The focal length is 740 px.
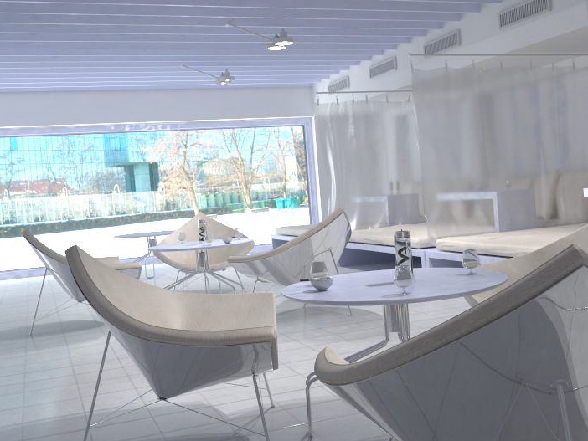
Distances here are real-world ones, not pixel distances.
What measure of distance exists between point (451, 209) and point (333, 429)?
3.90 m

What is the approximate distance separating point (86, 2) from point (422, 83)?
109 inches

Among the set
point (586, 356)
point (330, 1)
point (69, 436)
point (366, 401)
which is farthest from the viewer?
point (330, 1)

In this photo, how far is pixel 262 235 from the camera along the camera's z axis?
42.3ft

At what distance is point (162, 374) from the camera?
2.49 meters

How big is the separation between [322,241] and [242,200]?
25.5ft

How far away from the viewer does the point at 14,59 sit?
7.92 metres

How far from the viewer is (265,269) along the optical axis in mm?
5122

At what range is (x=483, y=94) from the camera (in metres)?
6.45

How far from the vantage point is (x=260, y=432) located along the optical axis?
9.25ft

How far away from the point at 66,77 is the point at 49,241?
3539mm

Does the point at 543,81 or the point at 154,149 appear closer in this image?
the point at 543,81

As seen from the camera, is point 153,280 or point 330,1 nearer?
point 330,1

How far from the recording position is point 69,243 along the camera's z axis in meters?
11.9

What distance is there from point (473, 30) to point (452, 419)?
6.14m

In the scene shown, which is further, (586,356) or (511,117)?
(511,117)

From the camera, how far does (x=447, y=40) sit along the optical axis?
749cm

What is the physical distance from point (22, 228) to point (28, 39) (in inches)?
208

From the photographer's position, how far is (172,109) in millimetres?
10592

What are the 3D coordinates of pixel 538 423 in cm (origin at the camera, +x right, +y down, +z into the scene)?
(51, 42, 153)

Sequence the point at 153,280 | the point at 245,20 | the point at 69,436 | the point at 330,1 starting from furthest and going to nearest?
the point at 153,280 > the point at 245,20 > the point at 330,1 > the point at 69,436

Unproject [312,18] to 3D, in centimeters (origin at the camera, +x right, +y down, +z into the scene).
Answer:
(17, -185, 678)

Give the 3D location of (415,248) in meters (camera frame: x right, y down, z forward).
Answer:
(1.08, 0.25, 6.52)
